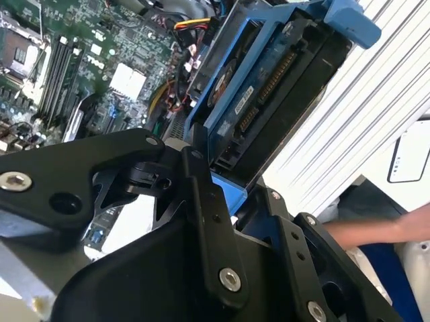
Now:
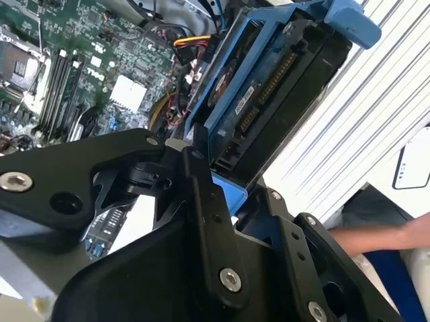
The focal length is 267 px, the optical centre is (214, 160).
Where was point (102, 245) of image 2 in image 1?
[100, 232]
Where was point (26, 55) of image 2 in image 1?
[26, 42]
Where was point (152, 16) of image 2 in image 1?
[152, 4]
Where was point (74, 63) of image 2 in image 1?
[75, 50]
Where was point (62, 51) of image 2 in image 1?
[62, 38]
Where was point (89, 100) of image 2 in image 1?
[89, 88]
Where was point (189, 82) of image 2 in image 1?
[188, 70]
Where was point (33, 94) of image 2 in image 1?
[33, 82]
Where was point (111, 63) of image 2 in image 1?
[111, 51]
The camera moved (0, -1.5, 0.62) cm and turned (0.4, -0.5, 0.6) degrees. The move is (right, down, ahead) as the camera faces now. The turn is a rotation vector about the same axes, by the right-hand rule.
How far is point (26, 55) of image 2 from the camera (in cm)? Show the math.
In image 1: (26, 42)
Lens distortion: small
Without the rotation = (26, 42) rotated by (-0.4, 0.5, -0.6) degrees = (29, 47)
Disparity in y = 47 - 55 = -8 px, too small to triangulate
Depth by eye ≈ 38.1 cm
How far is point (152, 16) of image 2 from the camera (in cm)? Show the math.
In image 1: (152, 4)
Lens distortion: small
Without the rotation = (152, 4) rotated by (-0.4, 0.5, -0.6) degrees = (153, 7)
Disparity in y = 7 - 16 = -9 px, too small to triangulate
Depth by eye ≈ 35.6 cm
